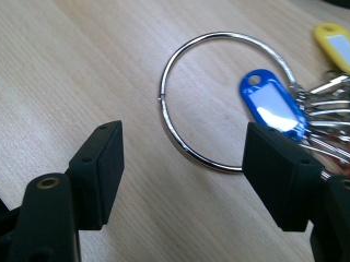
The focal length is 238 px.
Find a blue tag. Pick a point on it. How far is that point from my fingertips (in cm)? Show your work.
Where the fingertips would meet: pixel (183, 149), depth ~ 11.2 cm
Blue tag: pixel (271, 104), depth ~ 13.1 cm
Forward = object depth - fingertip depth = 13.1 - 11.2 = 1.9 cm
Right of the fingertips ~ 5.1 cm
Down from the fingertips ~ -2.4 cm
Total distance = sqrt(forward**2 + right**2 + down**2) = sqrt(1.9**2 + 5.1**2 + (-2.4)**2) = 5.9 cm
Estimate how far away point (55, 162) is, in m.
0.125
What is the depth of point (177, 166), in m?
0.129
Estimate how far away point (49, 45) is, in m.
0.143
